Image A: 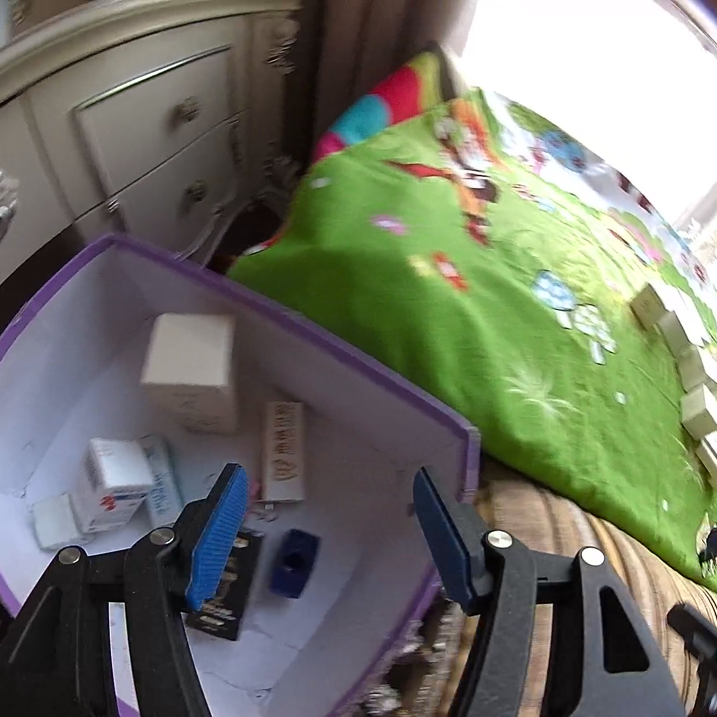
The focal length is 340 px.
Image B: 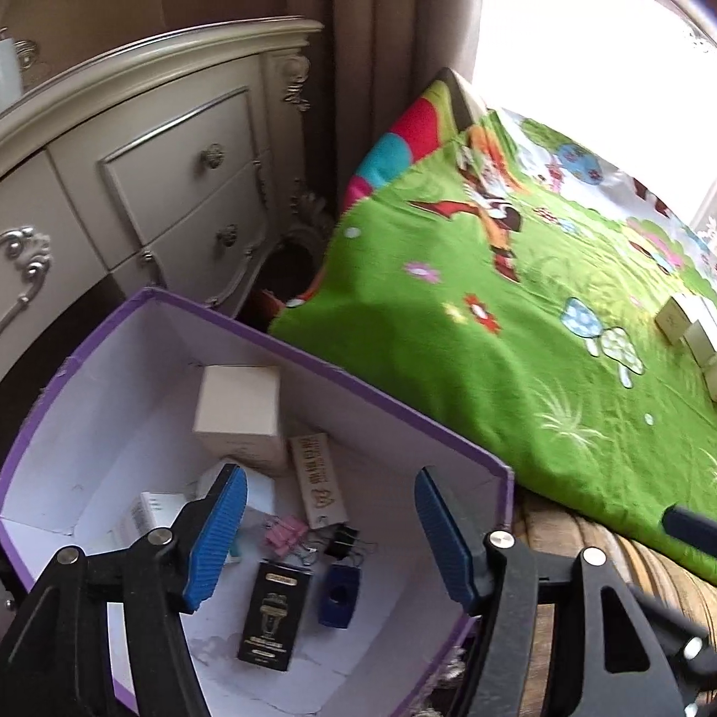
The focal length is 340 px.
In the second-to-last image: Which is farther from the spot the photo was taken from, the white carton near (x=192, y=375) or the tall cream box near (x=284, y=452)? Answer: tall cream box
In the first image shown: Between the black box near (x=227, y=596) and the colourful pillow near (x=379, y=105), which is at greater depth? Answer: colourful pillow
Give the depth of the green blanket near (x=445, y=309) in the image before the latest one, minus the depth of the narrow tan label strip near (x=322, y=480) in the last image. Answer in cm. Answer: -7.9
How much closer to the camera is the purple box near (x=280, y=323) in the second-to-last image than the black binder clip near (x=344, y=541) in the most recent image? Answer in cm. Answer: 5.1
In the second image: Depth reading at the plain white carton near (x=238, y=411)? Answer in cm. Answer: 20.8
